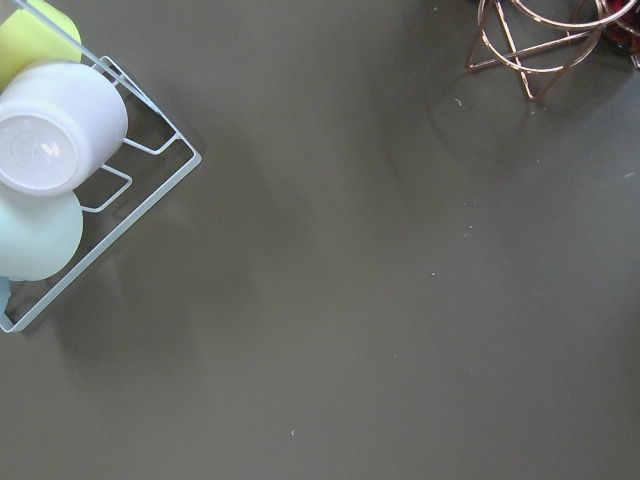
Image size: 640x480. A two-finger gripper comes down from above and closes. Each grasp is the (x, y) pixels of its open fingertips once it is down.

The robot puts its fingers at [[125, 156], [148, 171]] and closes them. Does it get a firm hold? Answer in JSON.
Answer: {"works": true}

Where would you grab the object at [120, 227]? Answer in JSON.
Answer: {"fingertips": [[130, 200], [154, 218]]}

